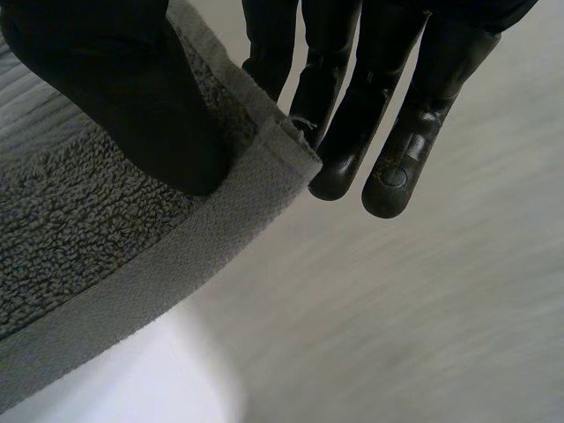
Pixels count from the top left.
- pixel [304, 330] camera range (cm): 57.2
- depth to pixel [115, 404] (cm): 33.9
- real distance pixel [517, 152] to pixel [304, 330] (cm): 41.9
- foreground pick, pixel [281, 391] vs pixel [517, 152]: pixel [517, 152]
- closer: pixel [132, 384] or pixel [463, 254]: pixel [132, 384]
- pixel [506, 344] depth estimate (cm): 52.7
